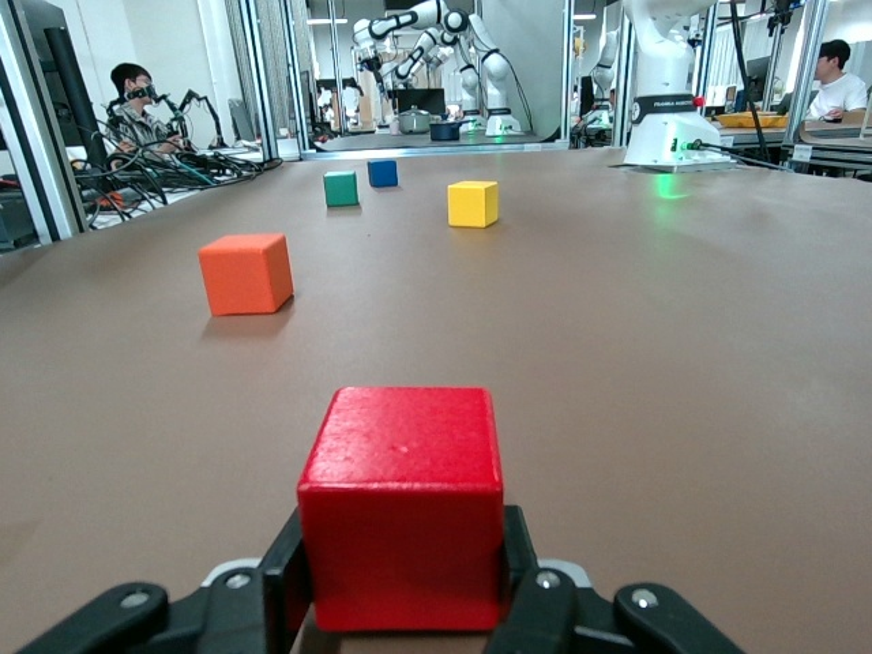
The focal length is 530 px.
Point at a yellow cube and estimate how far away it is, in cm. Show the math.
Location: (473, 200)
Endpoints: (448, 204), (497, 204)
Apparent size = 497 - 448 = 49 px
Actual size ≈ 6.0 cm
Distance from the camera = focal length · actual size / apparent size = 530 · 6.0 / 49 = 64.9 cm
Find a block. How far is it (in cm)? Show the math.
Location: (401, 483)
Endpoints: (300, 509), (502, 509)
Apparent size = 502 - 300 = 202 px
Actual size ≈ 4.8 cm
Distance from the camera = focal length · actual size / apparent size = 530 · 4.8 / 202 = 12.6 cm
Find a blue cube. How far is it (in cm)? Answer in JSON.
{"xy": [383, 169], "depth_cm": 105.9}
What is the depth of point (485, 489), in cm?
12.4
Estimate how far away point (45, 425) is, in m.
0.250
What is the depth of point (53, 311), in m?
0.411
